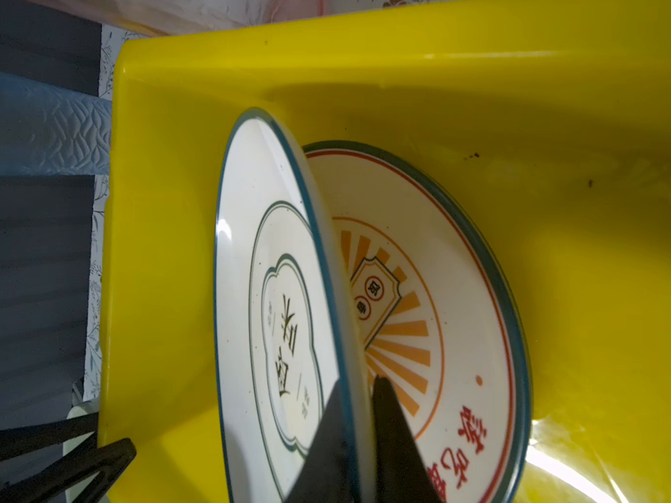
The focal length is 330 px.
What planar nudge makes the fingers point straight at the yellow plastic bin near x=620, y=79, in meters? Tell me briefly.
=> 0.05 m right and 0.08 m up.
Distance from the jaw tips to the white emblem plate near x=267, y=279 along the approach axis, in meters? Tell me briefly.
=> It's 0.07 m.
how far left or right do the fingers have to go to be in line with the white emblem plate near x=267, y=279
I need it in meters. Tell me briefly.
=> Close to 0.05 m left.
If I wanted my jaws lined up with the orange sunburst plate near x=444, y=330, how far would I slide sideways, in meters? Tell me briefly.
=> I'd say 0.04 m right.
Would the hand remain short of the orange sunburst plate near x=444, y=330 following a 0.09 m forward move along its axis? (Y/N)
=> N
